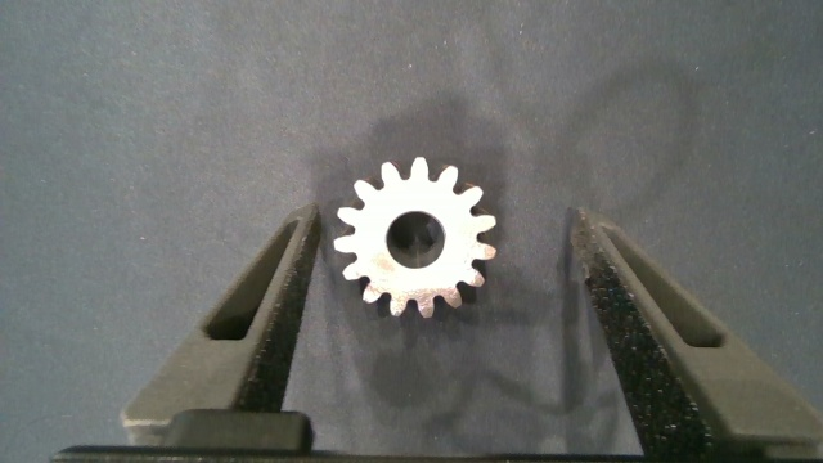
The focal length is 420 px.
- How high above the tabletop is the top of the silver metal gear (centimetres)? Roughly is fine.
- Its top is 3 cm up.
